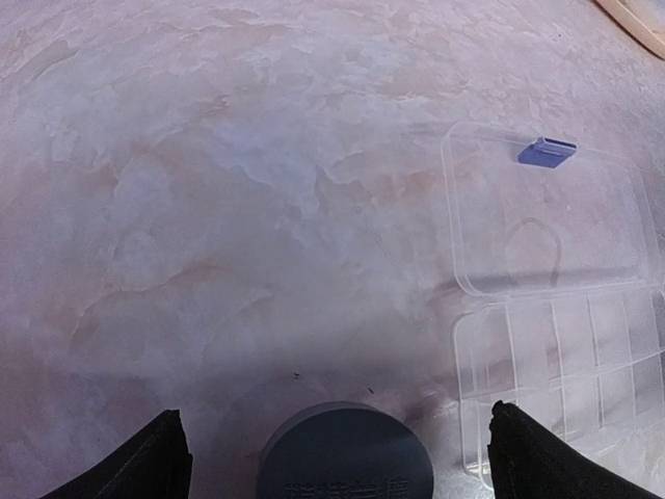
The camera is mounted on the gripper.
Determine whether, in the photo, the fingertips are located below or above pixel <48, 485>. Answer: In the photo, the fingertips are above pixel <48, 485>.
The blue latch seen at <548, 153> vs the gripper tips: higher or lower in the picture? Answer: In the picture, the blue latch seen at <548, 153> appears higher than the gripper tips.
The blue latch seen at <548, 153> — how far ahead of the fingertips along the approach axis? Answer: Something like 9.6 centimetres.
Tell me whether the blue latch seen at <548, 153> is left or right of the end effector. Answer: I'd say right.
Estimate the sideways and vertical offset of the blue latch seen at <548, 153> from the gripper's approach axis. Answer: Move the gripper 10.4 centimetres right and 6.2 centimetres up.
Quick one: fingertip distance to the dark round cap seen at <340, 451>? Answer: 0.8 centimetres, roughly.
